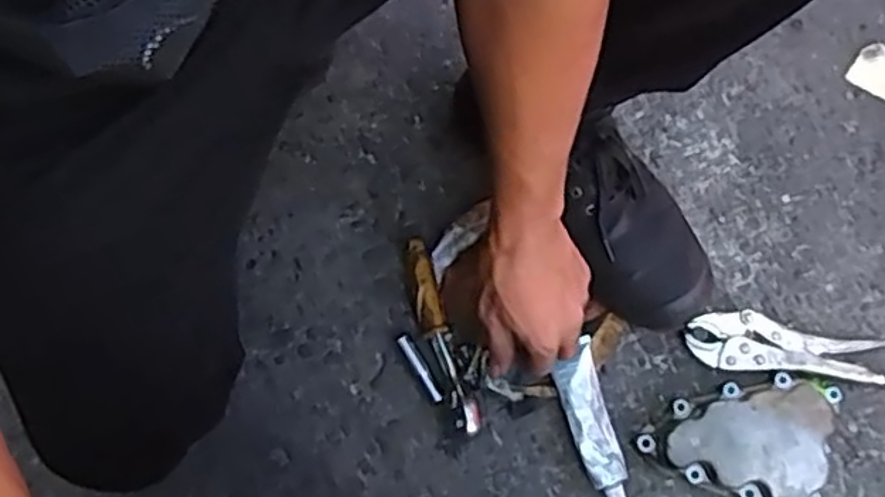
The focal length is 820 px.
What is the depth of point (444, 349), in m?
0.699
